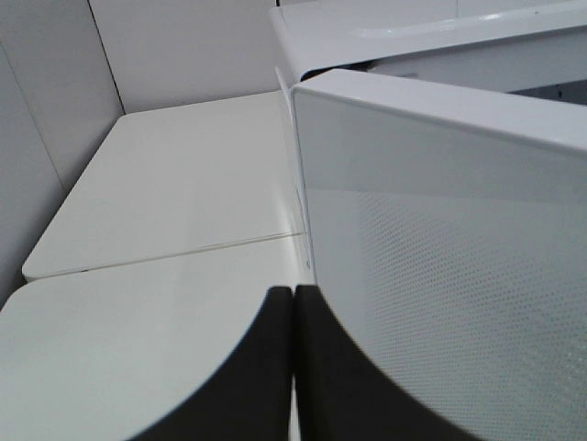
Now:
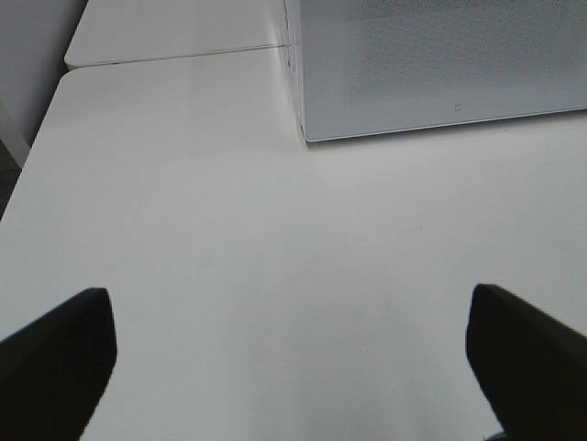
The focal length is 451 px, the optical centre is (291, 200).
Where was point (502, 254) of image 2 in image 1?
out of view
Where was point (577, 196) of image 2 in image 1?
out of view
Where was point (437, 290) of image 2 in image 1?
out of view
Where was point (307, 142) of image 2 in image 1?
hidden
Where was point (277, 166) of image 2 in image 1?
out of view
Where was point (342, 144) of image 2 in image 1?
hidden
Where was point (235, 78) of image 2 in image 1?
[237, 286]
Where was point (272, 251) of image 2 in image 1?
out of view
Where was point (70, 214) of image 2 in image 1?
out of view
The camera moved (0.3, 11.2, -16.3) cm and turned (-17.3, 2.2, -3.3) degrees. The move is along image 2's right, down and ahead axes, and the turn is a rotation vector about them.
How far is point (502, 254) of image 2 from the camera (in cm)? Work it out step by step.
Same point in image 1: out of view, so can't triangulate
Depth by eye ≈ 41.2 cm
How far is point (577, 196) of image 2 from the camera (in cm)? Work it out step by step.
Same point in image 1: out of view, so can't triangulate
Depth by eye ≈ 44.8 cm
